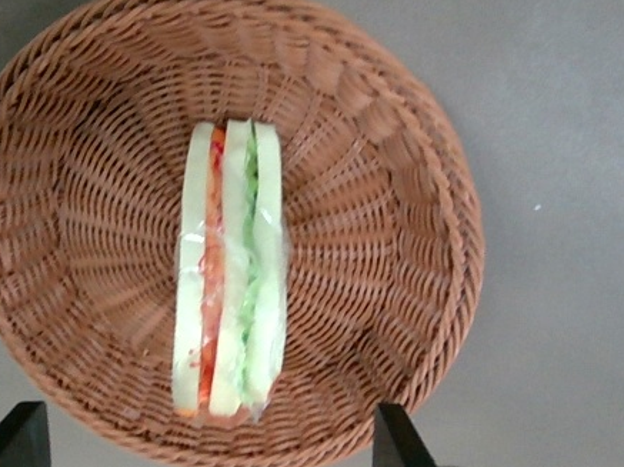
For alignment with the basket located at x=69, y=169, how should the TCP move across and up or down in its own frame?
0.104 m left; 0.061 m up.
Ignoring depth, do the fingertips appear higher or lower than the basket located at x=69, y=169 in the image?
Lower.
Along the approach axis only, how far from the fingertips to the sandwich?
0.101 m.
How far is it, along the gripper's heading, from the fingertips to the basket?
0.195 m.
